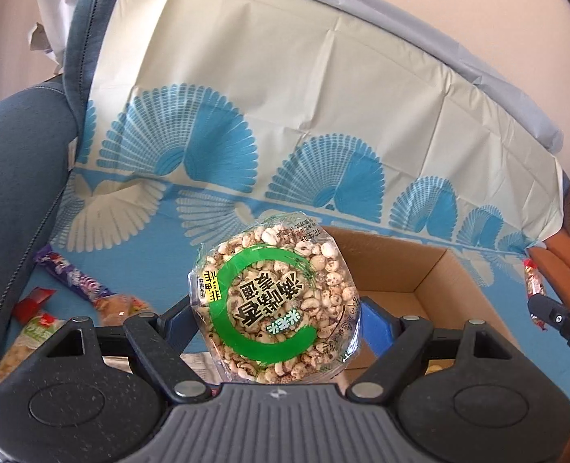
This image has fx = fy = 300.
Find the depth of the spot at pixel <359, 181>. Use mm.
Approximately 605 mm.
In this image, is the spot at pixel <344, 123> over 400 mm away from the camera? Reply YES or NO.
YES.
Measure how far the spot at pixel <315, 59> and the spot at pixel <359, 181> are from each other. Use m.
The distance is about 0.262 m.
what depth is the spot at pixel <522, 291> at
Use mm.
Roughly 721 mm from the viewpoint.
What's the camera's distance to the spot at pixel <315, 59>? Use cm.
I'd say 48.7 cm.
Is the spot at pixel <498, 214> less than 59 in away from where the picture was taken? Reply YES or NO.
YES.
